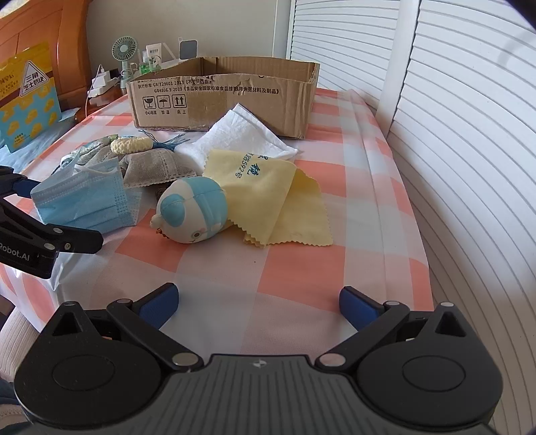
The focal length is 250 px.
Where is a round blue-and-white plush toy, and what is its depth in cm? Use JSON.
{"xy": [192, 207], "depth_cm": 15.0}
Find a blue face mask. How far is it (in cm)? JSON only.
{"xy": [80, 197], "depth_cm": 17.0}
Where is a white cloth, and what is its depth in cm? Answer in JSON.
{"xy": [239, 132], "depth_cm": 26.4}
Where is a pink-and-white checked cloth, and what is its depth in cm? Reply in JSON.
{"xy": [248, 299], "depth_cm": 14.7}
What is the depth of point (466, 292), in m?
0.26
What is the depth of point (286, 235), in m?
0.18
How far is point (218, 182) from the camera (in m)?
0.19
